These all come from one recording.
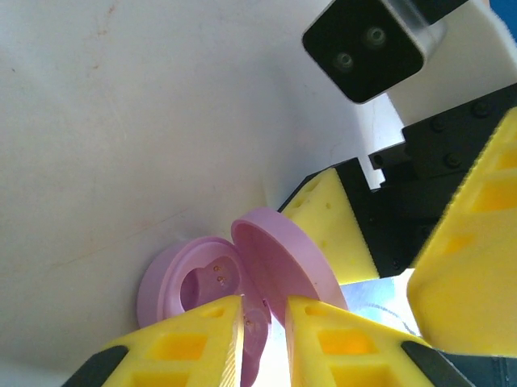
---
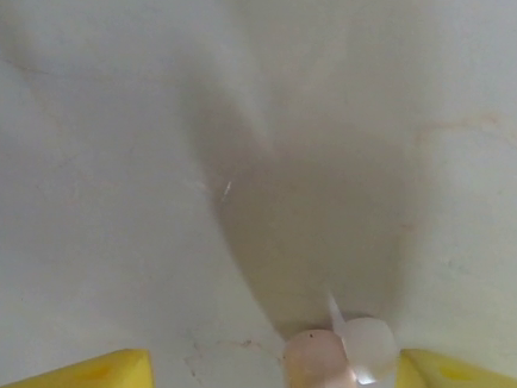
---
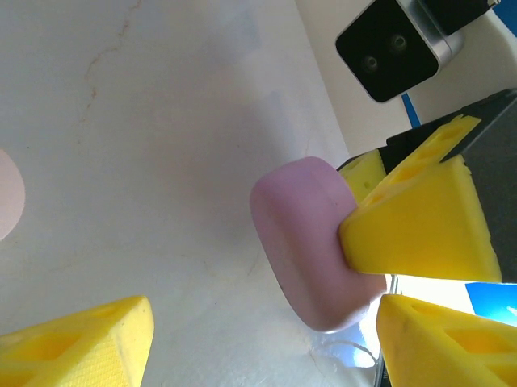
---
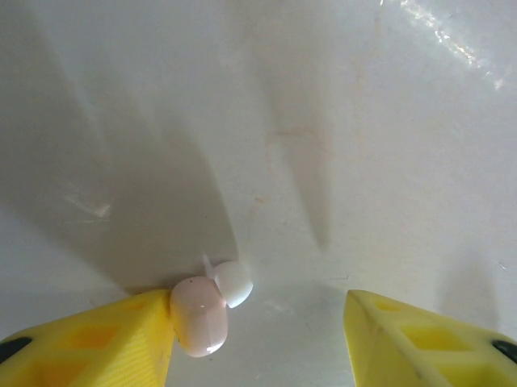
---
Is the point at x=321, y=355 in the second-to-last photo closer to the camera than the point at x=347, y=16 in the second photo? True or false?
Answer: false
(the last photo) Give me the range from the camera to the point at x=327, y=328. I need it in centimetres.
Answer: about 10.2 cm
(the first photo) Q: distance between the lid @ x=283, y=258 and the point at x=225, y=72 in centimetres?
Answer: about 9.3 cm
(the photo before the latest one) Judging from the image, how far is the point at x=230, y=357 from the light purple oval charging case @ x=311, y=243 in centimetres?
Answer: about 12.9 cm
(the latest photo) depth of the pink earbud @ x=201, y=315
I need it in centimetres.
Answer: about 8.6 cm
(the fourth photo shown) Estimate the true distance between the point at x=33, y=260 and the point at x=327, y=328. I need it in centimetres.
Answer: about 8.9 cm
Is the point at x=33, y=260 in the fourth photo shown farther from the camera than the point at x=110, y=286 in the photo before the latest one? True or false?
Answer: false
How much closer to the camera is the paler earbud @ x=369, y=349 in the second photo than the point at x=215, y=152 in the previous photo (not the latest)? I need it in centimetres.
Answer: 14.2 cm
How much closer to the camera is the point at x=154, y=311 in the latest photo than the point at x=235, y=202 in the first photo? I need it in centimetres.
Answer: 6.1 cm
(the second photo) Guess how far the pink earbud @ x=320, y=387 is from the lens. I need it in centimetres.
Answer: about 9.0 cm
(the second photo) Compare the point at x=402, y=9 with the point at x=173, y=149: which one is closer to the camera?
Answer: the point at x=402, y=9
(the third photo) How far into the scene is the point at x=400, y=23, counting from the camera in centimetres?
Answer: about 13.2 cm
